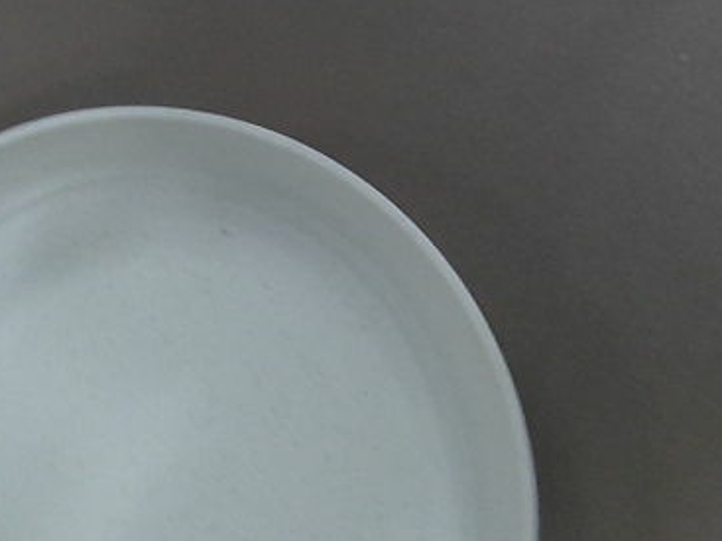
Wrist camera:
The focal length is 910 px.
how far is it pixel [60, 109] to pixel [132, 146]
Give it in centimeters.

About 3cm.

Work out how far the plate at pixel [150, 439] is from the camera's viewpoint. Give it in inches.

Roughly 10in from the viewpoint.

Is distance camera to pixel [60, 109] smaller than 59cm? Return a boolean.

true

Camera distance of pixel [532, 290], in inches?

10in.

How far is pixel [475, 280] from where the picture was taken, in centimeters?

Maybe 25cm.

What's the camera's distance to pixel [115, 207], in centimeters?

It's 25cm away.

